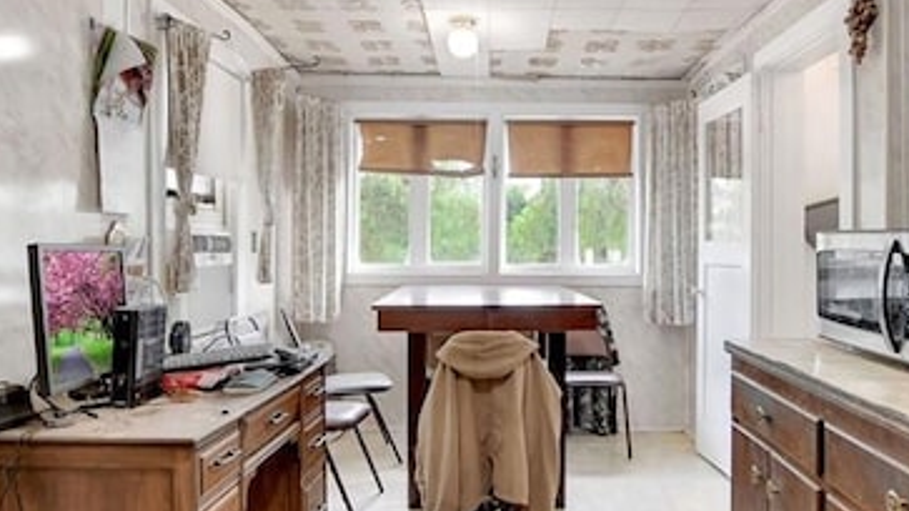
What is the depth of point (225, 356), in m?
2.654
